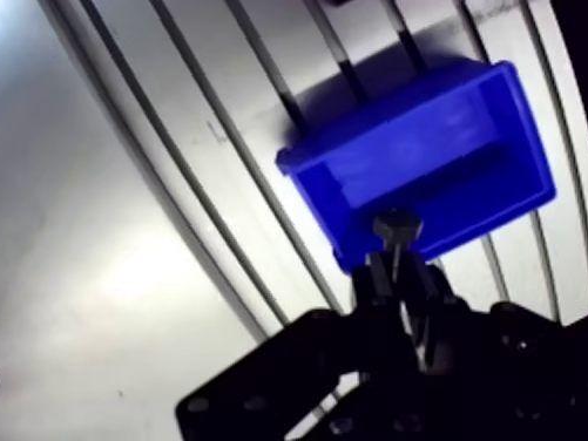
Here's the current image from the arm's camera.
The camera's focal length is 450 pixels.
**Range to the blue bin at column 430, row 147?
[a] 13.2 inches
[b] 7.6 inches
[c] 4.3 inches
[d] 2.5 inches**
a

**How far does the camera sit from point column 568, row 109?
[a] 8.5 inches
[b] 12.4 inches
[c] 18.2 inches**
b

**Distance of point column 15, row 101 from camera < 7 inches?
[a] No
[b] Yes**
a

